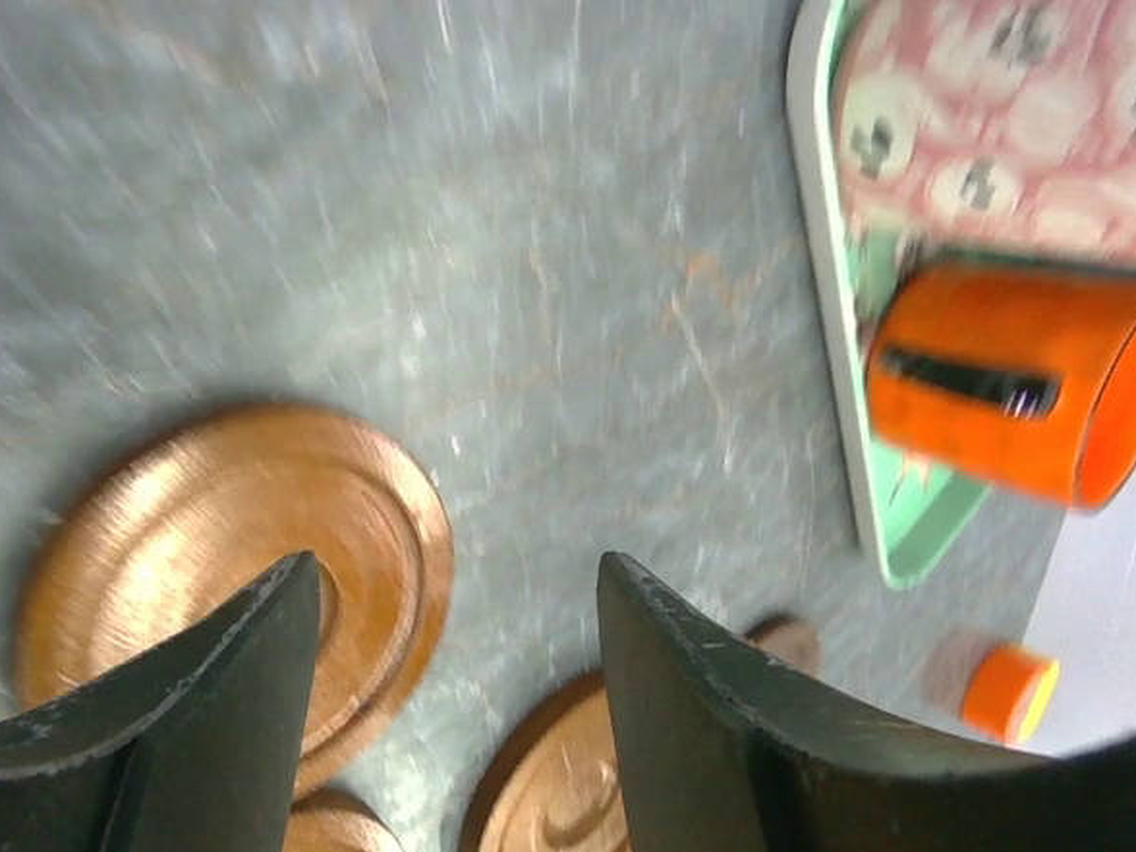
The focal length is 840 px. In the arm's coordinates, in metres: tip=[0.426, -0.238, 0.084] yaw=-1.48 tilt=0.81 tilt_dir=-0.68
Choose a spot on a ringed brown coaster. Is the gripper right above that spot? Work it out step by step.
Ringed brown coaster: at (275, 482)
Spot straight below the gripper: (302, 475)
Offset right in the picture ≈ -0.007 m
Offset up in the picture ≈ 0.001 m
Picture right, in the arm's axes = (cos(yaw), sin(yaw)) = (cos(-1.48), sin(-1.48)) = (0.091, -0.996)
Picture up, in the arm's axes = (-sin(yaw), cos(yaw)) = (0.996, 0.091)
Move = offset right · picture right + offset up · picture up = -0.007 · (0.091, -0.996) + 0.001 · (0.996, 0.091) = (0.000, 0.007) m
Target = tip + move = (0.426, -0.238) + (0.000, 0.007) = (0.426, -0.231) m
Length of the move = √(0.000² + 0.007²) = 0.007 m
Lined up (within 0.02 m)? 0.007 < 0.02, so yes
